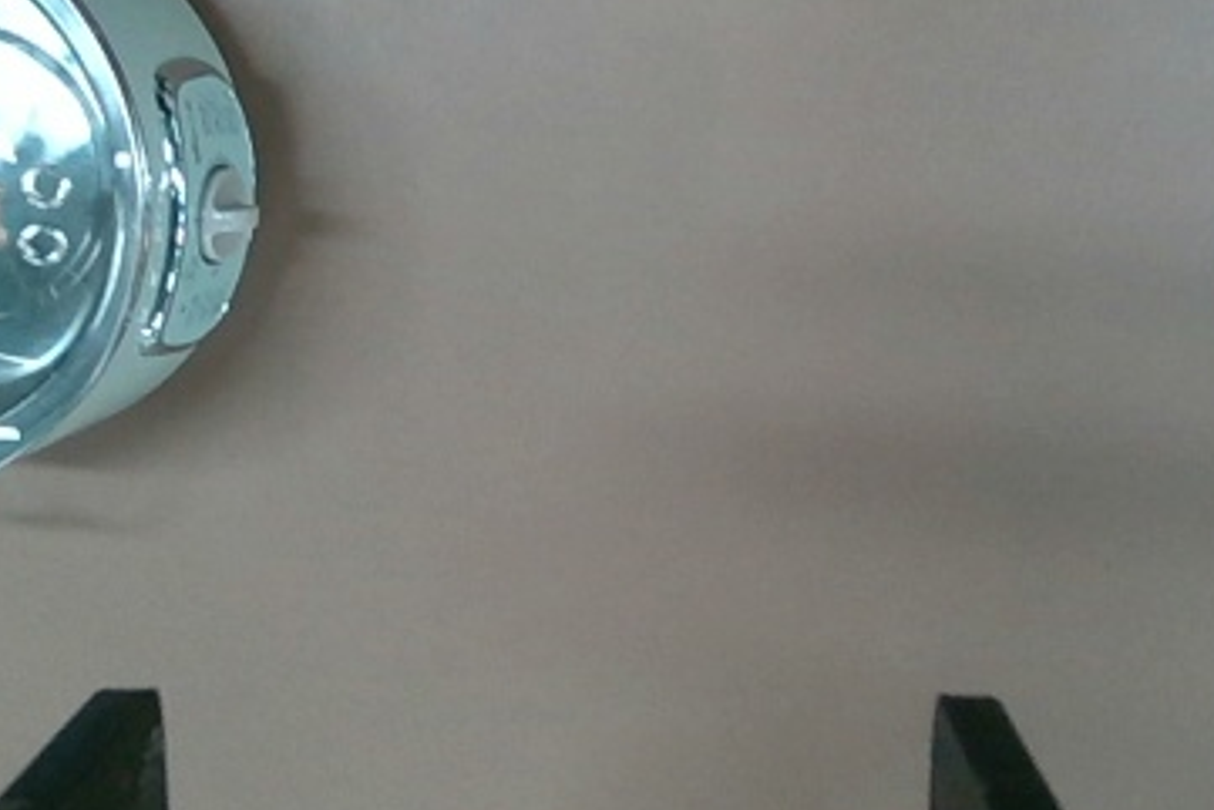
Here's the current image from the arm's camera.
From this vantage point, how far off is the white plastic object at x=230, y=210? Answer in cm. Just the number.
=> 53.7
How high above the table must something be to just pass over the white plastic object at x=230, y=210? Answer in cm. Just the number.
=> 9.5
